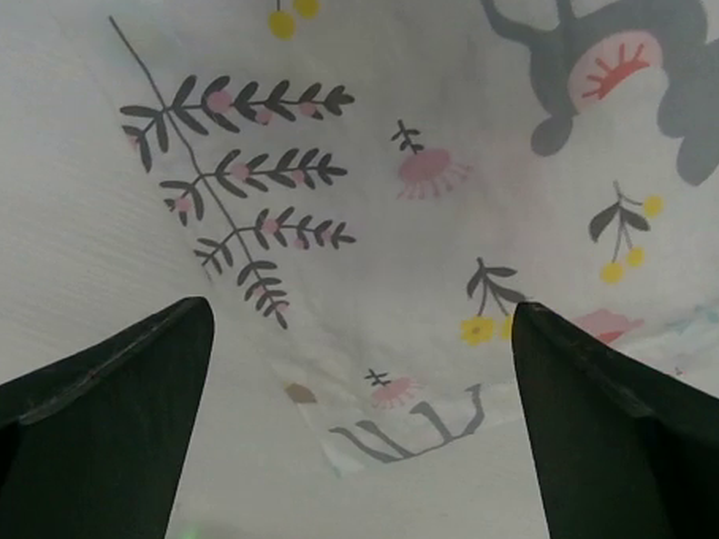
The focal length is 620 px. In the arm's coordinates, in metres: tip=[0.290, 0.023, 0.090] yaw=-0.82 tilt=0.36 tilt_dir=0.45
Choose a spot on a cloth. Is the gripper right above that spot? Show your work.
Cloth: at (425, 92)
Going straight down, the gripper lands at: (346, 185)
Error right in the picture ≈ 0.024 m
Error up in the picture ≈ 0.032 m
Picture right, in the arm's axes = (cos(yaw), sin(yaw)) = (cos(-0.82), sin(-0.82)) = (0.682, -0.731)
Picture up, in the arm's axes = (-sin(yaw), cos(yaw)) = (0.731, 0.682)
Move = error right * picture right + error up * picture up = 0.024 * (0.682, -0.731) + 0.032 * (0.731, 0.682) = (0.040, 0.004) m
New position = tip + move = (0.290, 0.023) + (0.040, 0.004) = (0.330, 0.027) m
Distance to move = sqrt(0.040^2 + 0.004^2) = 0.040 m
Lined up (within 0.02 m)? 0.040 >= 0.02, so no
